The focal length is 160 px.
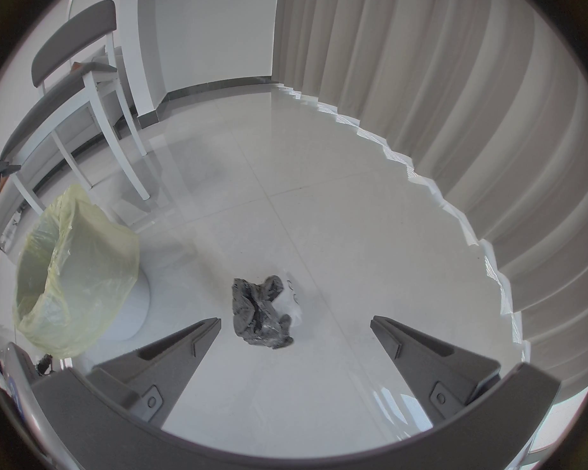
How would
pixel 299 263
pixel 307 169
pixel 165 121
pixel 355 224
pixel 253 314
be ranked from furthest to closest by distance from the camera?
pixel 165 121 > pixel 307 169 > pixel 355 224 > pixel 299 263 > pixel 253 314

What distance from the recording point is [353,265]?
0.421 m

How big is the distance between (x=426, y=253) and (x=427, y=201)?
318mm

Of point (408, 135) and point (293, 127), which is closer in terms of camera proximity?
point (408, 135)

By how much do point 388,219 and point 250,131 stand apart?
0.798m

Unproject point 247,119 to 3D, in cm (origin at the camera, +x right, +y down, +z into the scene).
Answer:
(-28.9, -71.7, 87.9)

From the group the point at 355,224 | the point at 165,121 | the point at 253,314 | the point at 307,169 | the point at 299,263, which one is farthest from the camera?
the point at 165,121

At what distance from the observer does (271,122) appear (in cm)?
87.6

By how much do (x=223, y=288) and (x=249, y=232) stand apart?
16.1cm

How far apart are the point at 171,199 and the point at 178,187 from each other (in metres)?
0.060

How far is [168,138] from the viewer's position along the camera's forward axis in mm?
711

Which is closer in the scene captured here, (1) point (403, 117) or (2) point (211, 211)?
(2) point (211, 211)

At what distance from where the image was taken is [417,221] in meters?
0.553

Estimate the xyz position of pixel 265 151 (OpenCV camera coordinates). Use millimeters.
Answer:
(-123, -363, 669)

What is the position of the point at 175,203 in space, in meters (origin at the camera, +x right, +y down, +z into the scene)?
(-0.386, -0.103, 0.462)

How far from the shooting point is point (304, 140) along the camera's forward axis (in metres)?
0.769

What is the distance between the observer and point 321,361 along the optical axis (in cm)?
28.8

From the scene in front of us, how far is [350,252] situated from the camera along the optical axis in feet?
1.445

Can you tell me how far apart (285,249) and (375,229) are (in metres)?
0.301

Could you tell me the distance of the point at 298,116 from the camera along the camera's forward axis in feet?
3.269

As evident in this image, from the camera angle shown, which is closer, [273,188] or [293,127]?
[273,188]

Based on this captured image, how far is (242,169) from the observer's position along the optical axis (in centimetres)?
58.2

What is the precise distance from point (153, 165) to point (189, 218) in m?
0.434
